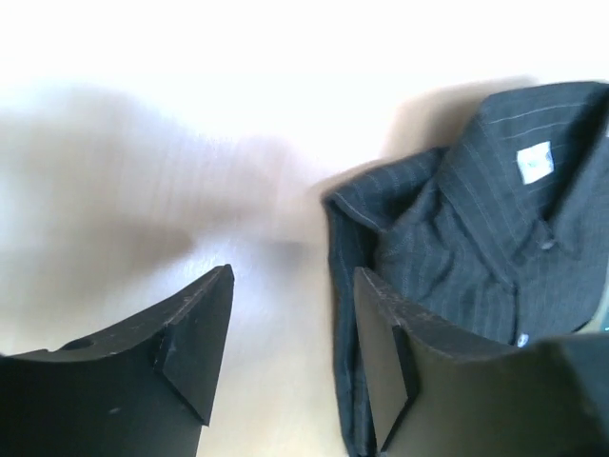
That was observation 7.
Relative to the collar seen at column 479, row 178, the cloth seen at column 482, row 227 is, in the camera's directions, 0.014 meters right, 0.027 meters down and 0.025 meters forward.
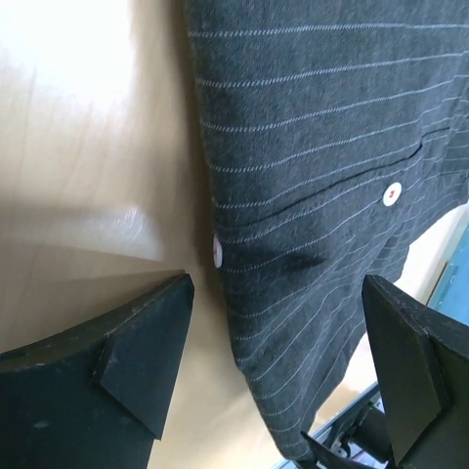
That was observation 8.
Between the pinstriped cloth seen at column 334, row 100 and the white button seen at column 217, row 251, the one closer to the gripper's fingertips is the white button.
